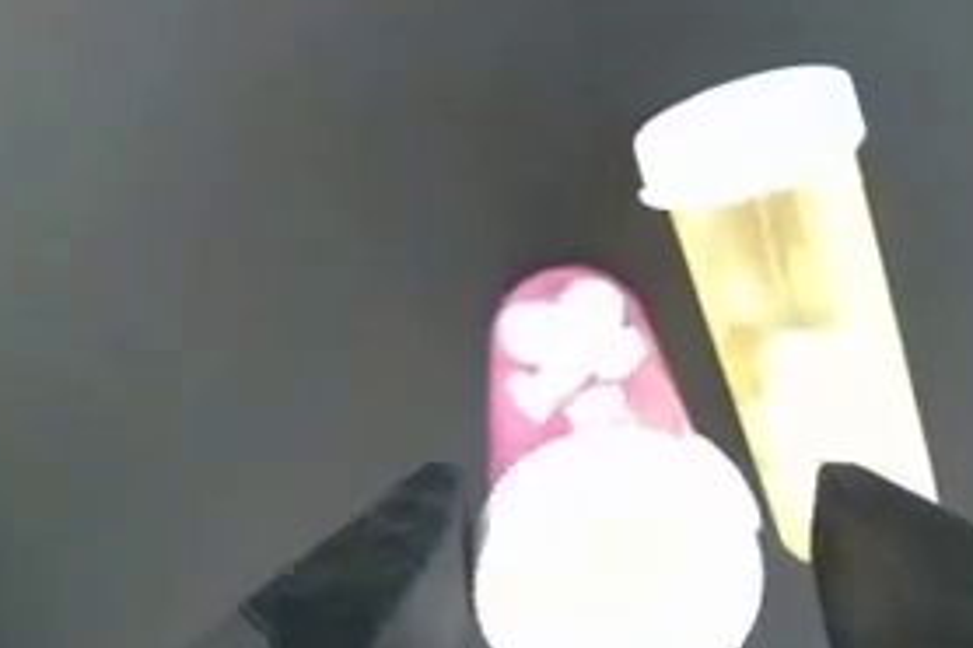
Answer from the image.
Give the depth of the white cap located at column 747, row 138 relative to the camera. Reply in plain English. About 12.8 centimeters.
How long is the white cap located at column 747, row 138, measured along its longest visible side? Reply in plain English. It comes to about 2.6 centimeters.
